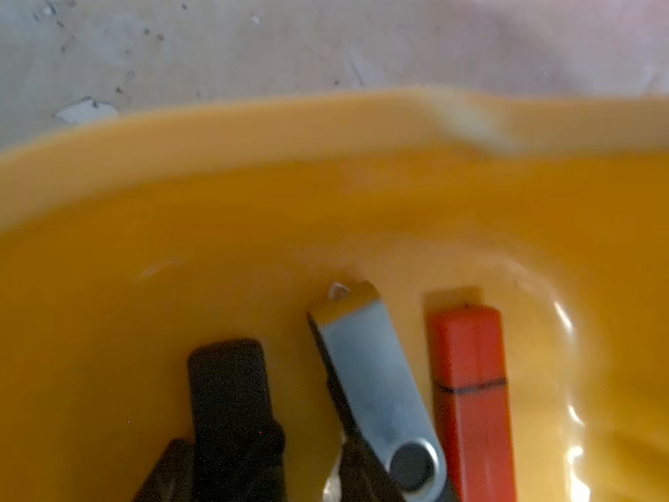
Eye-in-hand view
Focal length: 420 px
**What left/right and up/down correction puts the red swivel drive near <466, 330> dead ahead of the jaws?
(A) left: 4.6 cm; up: 1.9 cm (B) right: 4.6 cm; up: 1.9 cm**
B

